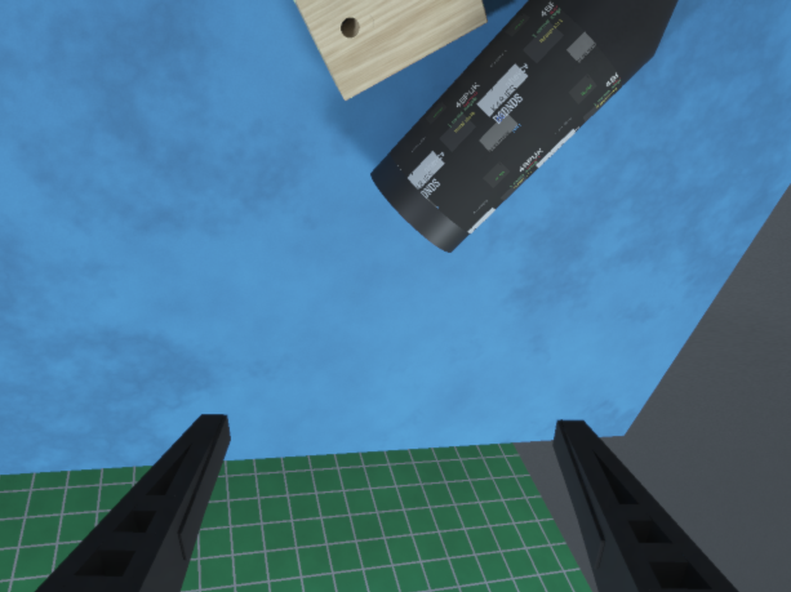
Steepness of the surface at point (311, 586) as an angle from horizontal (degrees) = 90
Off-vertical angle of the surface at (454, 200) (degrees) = 78
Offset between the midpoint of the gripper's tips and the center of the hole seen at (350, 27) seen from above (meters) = 0.04
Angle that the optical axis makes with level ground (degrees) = 49
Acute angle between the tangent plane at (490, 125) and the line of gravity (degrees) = 54
